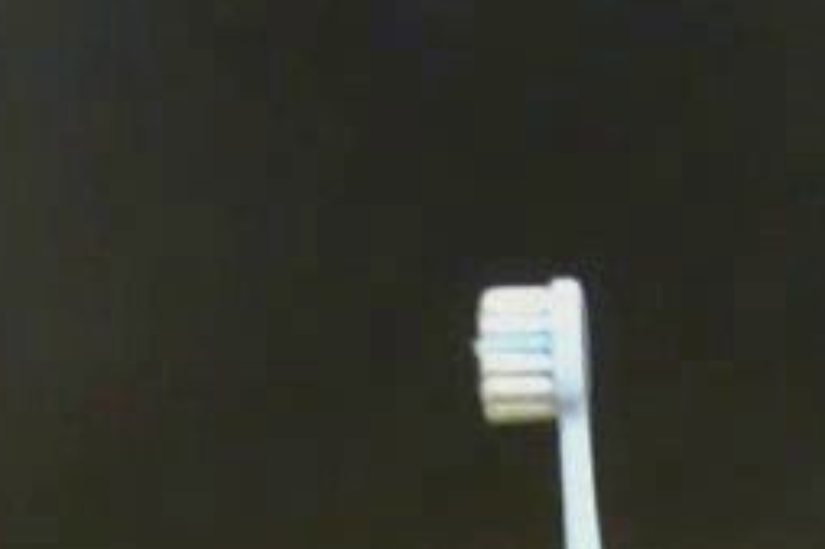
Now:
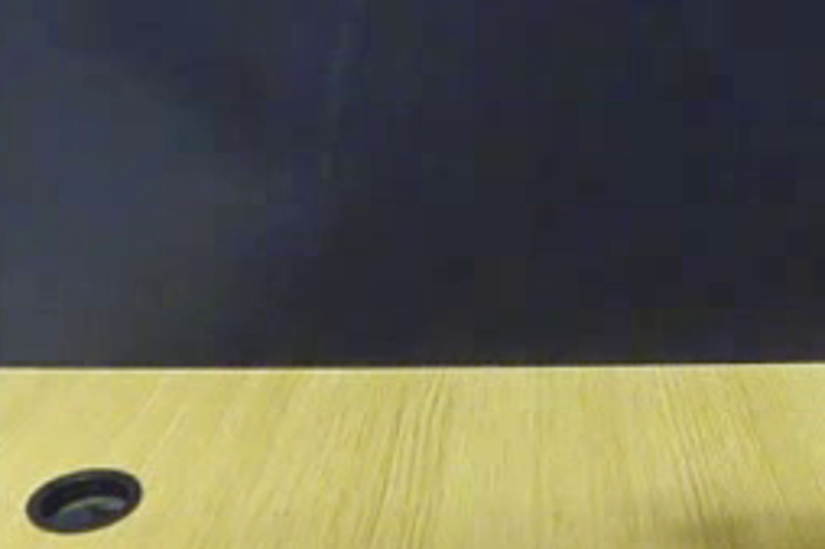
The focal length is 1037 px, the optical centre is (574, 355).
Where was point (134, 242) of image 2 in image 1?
out of view
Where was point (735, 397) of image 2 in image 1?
out of view
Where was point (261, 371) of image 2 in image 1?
out of view
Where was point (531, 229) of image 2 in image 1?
[136, 438]
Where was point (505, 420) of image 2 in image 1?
out of view
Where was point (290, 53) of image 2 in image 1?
out of view
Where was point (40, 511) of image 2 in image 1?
out of view
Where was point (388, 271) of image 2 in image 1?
out of view
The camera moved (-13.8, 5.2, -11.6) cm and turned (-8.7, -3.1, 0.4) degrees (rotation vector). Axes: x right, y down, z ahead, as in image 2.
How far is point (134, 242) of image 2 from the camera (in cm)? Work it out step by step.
Match in image 1: out of view, so can't triangulate
Depth ≈ 53.2 cm
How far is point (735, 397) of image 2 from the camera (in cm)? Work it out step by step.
Match in image 1: out of view, so can't triangulate
Depth ≈ 56.5 cm
